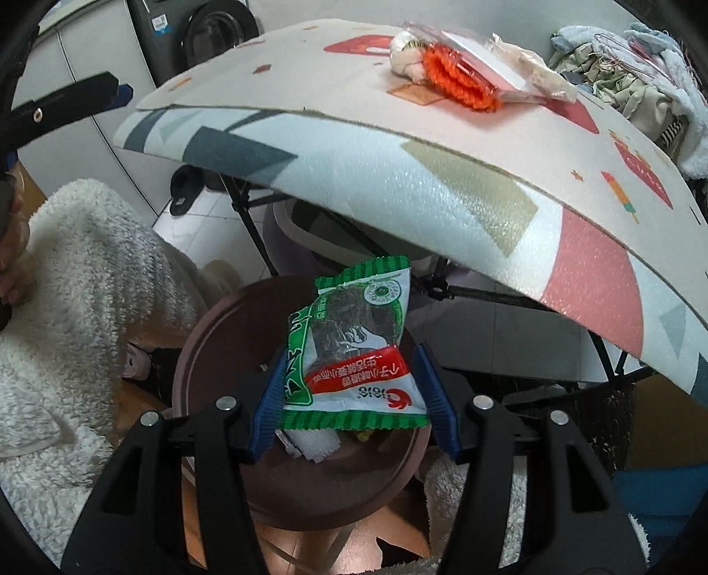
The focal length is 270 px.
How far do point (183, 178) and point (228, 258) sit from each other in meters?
0.441

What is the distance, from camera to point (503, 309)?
0.619m

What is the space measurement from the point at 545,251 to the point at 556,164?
0.085m

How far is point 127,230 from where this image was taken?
225 millimetres

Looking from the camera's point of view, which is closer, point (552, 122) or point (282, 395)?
point (282, 395)

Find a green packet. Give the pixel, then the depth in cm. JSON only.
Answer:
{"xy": [354, 350], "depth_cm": 10.5}

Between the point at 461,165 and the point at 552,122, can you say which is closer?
the point at 461,165

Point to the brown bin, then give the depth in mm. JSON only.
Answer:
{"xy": [213, 345], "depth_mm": 270}

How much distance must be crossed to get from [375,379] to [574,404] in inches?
27.73

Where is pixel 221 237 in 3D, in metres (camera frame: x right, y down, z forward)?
(-0.406, -0.139, 0.750)

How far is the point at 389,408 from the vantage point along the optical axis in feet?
0.307

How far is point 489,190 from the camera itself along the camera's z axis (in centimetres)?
12.7

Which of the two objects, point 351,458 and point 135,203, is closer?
point 351,458

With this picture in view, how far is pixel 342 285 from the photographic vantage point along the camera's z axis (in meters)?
0.129

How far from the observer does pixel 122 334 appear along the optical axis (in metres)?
0.218

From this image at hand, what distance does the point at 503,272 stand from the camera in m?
0.115

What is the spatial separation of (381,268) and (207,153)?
15.7cm

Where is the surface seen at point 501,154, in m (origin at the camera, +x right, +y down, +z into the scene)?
(0.092, -0.081, 0.139)

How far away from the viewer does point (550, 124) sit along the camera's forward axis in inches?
6.70
